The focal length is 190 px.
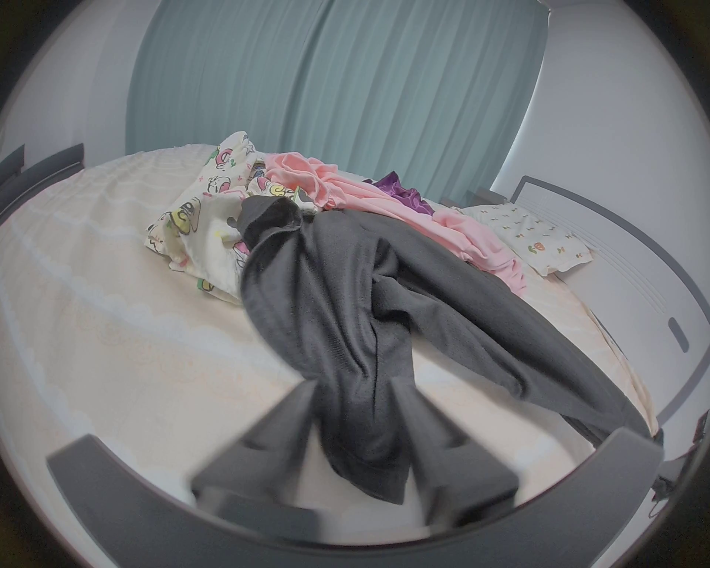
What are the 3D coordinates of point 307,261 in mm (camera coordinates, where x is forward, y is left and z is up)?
(133, 33, 16)

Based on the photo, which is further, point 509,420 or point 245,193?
point 245,193

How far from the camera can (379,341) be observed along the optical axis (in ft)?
0.364

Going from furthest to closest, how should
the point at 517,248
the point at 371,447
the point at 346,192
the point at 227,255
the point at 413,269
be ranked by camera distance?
1. the point at 517,248
2. the point at 346,192
3. the point at 413,269
4. the point at 227,255
5. the point at 371,447

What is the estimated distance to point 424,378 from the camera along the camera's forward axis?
0.114 meters

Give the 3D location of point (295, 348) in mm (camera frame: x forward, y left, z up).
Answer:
(99, 32, -35)

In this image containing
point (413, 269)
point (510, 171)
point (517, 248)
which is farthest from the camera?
point (510, 171)

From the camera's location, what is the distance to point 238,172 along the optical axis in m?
0.177

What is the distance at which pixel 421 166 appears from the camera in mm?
1211

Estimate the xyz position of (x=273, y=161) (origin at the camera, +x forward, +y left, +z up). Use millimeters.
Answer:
(207, 102, 155)

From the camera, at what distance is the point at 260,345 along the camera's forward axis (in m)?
0.100

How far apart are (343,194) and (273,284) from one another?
0.162 m

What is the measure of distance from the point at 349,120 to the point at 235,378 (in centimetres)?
144.2

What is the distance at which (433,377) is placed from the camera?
0.116 meters

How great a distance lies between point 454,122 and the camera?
0.992 m

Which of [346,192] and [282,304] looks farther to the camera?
[346,192]

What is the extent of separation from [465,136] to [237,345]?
5.599ft

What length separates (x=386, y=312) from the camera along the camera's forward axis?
0.123 m

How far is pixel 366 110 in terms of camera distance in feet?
3.174

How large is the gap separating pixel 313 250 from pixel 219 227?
0.233 ft

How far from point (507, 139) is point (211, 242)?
1947 millimetres

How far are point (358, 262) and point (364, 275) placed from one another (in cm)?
1.1

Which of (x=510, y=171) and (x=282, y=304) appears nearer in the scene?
(x=282, y=304)
